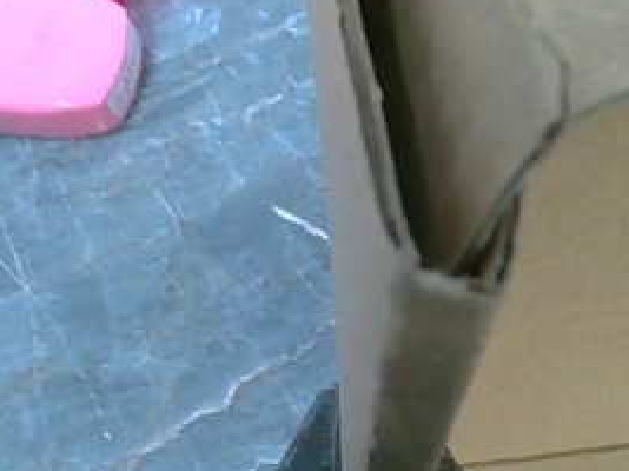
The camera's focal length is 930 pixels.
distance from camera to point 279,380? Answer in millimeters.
255mm
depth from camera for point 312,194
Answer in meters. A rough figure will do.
0.27m
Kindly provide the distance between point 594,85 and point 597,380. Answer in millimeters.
152mm
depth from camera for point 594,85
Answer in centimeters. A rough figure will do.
5cm
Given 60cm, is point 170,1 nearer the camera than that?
yep
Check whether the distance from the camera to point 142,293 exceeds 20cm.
yep
